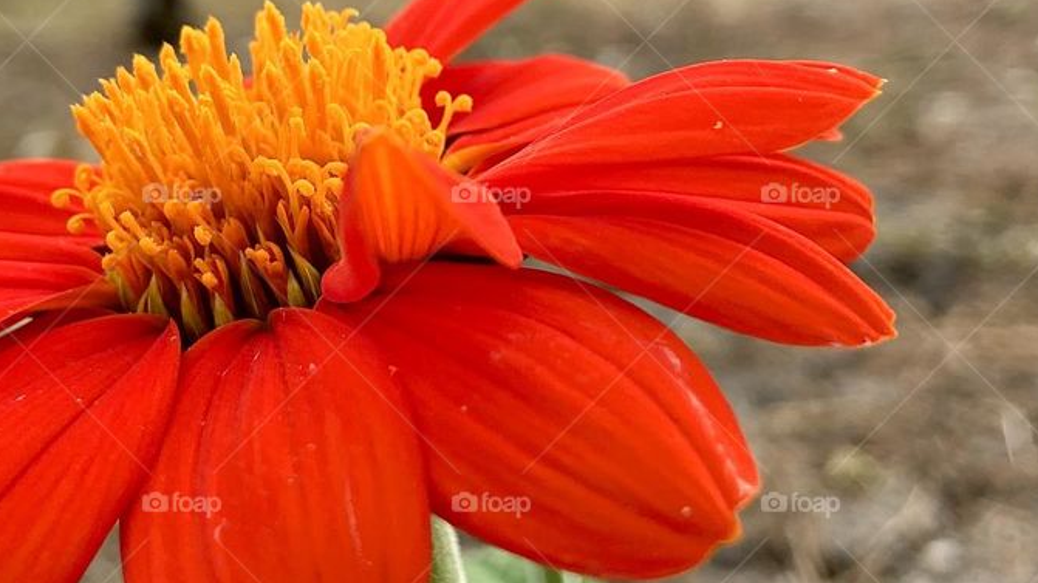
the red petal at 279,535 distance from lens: 10.2 centimeters
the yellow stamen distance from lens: 12.4 centimeters
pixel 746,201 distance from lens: 12.4 centimeters
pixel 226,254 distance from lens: 12.2 centimeters
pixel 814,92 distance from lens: 12.2 centimeters
